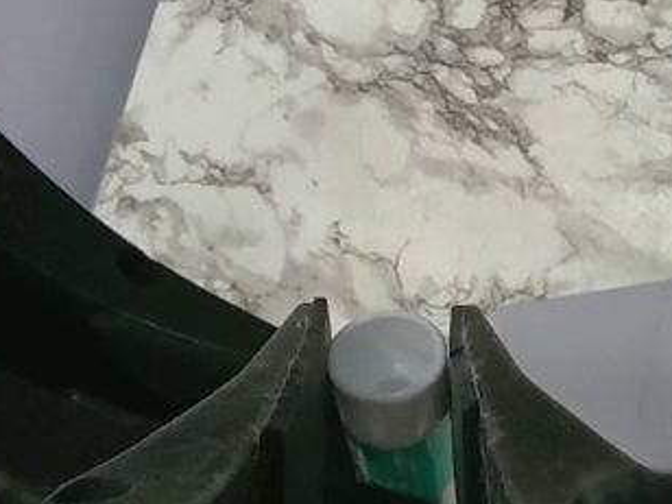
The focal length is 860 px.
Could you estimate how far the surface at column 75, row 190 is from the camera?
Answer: 72.8 cm
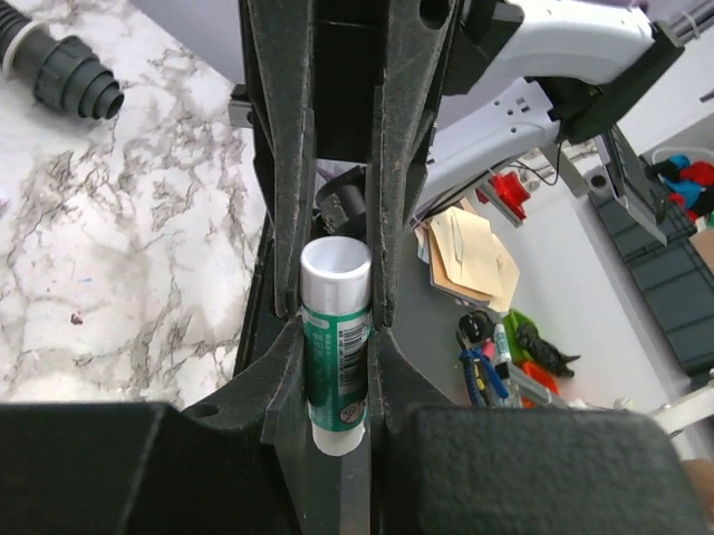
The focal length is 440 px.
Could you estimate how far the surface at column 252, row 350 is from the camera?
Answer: 44.3 cm
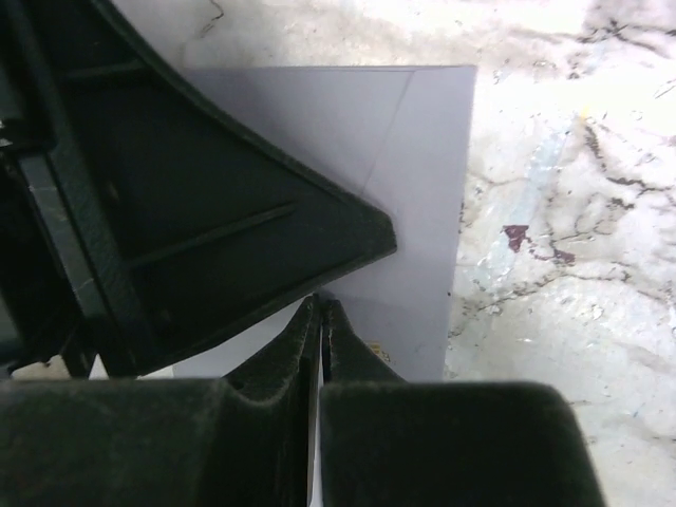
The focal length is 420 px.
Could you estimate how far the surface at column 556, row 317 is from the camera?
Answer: 14.0 cm
